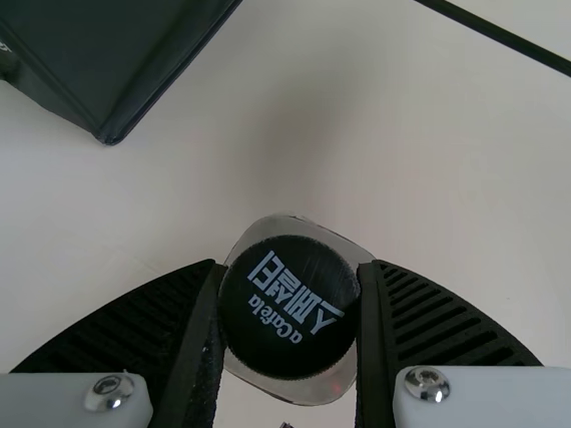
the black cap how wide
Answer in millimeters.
Approx. 38 mm.
